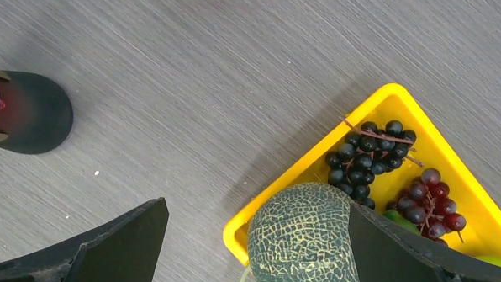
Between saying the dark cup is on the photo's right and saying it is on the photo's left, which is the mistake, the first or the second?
The first

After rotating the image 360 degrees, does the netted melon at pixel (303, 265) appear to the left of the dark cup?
No

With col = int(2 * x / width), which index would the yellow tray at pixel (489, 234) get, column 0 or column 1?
Column 1

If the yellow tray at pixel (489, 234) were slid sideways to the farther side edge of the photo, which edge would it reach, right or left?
Left

